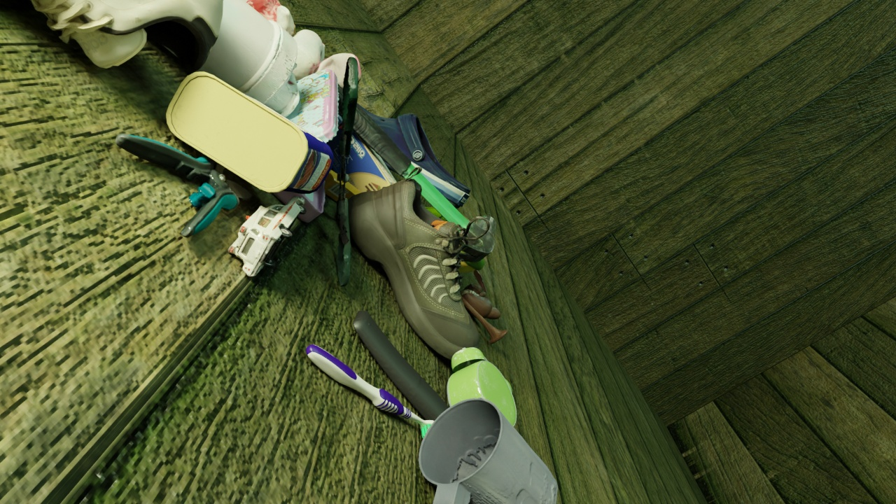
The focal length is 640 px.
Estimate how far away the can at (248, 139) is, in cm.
54.5
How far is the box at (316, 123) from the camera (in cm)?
70.4
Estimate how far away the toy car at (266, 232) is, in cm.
52.8
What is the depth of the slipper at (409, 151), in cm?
99.9
